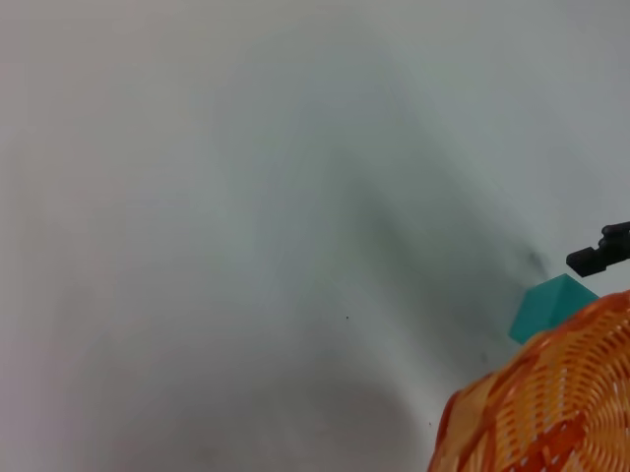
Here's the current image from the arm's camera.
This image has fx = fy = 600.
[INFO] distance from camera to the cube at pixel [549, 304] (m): 0.316
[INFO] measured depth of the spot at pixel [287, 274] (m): 0.314
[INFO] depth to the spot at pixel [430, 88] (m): 0.349
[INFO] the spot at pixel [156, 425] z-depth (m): 0.288
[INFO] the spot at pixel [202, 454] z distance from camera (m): 0.290
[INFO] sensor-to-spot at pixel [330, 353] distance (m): 0.311
